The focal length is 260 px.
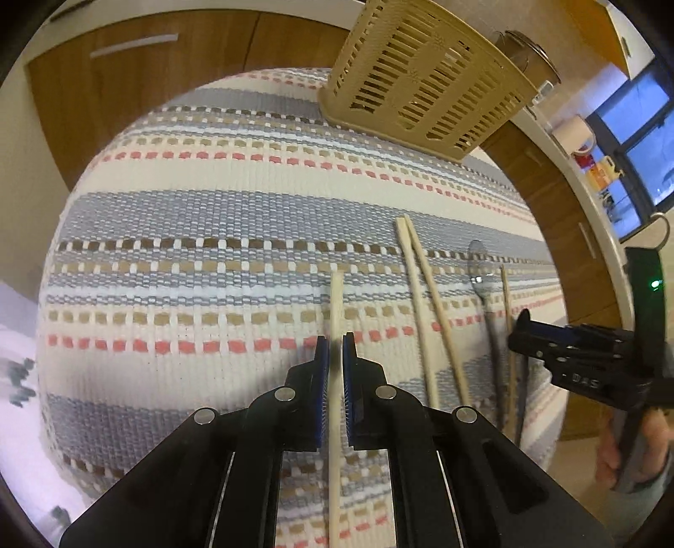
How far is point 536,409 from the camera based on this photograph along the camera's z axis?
0.192 metres

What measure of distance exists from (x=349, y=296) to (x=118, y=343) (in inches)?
5.22

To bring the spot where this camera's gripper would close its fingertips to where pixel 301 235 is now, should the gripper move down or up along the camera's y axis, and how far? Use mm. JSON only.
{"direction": "up", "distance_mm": 61}

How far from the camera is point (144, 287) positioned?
108mm

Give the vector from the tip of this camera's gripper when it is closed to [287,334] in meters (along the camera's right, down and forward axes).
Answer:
(-0.025, -0.006, 0.000)

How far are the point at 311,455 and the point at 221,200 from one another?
0.153 m

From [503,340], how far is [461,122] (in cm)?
21.6

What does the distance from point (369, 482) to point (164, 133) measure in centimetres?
26.9

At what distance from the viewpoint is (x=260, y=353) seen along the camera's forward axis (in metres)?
0.122

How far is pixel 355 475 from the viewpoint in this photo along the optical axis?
114 millimetres

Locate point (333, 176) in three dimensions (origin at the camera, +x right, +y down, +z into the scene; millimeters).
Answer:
(-2, -76, 181)

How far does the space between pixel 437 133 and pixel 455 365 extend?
219 millimetres

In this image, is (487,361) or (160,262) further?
(487,361)

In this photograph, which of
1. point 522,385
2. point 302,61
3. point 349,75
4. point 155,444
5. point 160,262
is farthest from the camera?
point 302,61

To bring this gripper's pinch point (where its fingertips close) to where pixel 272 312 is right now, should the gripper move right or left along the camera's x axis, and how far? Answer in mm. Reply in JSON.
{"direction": "left", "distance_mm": 33}

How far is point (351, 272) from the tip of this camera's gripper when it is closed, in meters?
0.049

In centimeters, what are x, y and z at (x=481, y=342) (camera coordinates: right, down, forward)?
(11.8, 5.1, 18.4)

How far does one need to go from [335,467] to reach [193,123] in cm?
25.0

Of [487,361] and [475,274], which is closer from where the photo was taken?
[487,361]

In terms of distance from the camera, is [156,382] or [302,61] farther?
[302,61]

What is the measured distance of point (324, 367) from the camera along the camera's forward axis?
98 mm

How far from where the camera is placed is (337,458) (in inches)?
4.52

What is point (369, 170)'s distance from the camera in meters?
0.198

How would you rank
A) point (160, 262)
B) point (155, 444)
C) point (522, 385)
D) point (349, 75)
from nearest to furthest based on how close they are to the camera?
point (155, 444), point (160, 262), point (349, 75), point (522, 385)

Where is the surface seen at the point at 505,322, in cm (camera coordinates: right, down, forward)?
(16.1, 4.0, 20.7)

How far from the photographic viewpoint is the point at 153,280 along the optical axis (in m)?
0.111

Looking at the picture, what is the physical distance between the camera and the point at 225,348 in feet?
0.380
